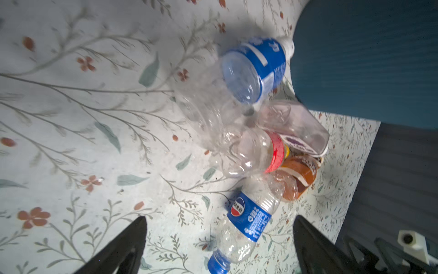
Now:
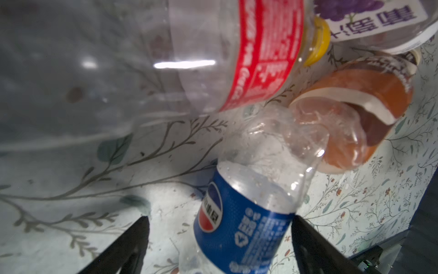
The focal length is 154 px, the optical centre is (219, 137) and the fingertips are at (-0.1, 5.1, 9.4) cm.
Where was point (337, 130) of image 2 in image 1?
[289, 184]
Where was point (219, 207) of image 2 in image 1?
[243, 206]
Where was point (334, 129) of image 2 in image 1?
[288, 183]
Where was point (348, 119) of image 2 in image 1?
[292, 181]
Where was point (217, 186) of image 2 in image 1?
[242, 198]
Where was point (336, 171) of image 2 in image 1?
[286, 201]
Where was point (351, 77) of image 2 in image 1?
[295, 165]
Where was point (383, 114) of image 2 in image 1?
[303, 182]
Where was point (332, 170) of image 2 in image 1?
[285, 200]
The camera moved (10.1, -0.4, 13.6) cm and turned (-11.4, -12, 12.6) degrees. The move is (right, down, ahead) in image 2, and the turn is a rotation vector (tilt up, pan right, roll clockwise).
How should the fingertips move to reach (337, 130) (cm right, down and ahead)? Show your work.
Match in image 1: (289, 184)
Lens distortion: small
Corrected for the turn = (289, 184) rotated by (11.4, 12, -12.6) degrees = (336, 135)
Parallax in y = 135 - 130 = 5 px, too small to triangulate
Depth ≈ 9.0 cm
Right of the camera = (x - centre x) × depth / focal length = (337 - 219) × 9.0 / 154 = 6.9 cm
Down from the camera = (y - centre y) × depth / focal length = (130 - 137) × 9.0 / 154 = -0.4 cm
From the fingertips = (right, down, depth) - fingertips = (6.9, -0.4, 9.0) - (-0.1, 5.1, 9.4) = (7.0, -5.5, -0.4) cm
Would the fingertips close on that exact spot? no
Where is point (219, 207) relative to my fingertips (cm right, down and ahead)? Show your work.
Match in image 1: (243, 206)
Lens distortion: small
Corrected for the turn = (243, 206) rotated by (11.4, 12, -12.6) degrees = (286, 165)
Parallax in x = 286 - 219 = 67 px
Pixels from centre = 286 - 219 = 67 px
Depth = (focal length × move right - pixels from centre × move ahead) / parallax = (154 × 10.1 - 67 × 13.6) / 67 = (1555.4 - 911.2) / 67 = 644.2 / 67 = 9.6 cm
Right of the camera ≈ 0.0 cm
Down from the camera ≈ 4.1 cm
From the fingertips = (right, down, depth) - fingertips = (0.0, 4.1, 9.6) - (-0.1, 5.1, 9.4) = (0.1, -1.0, 0.2) cm
Would the fingertips close on that exact spot? maybe
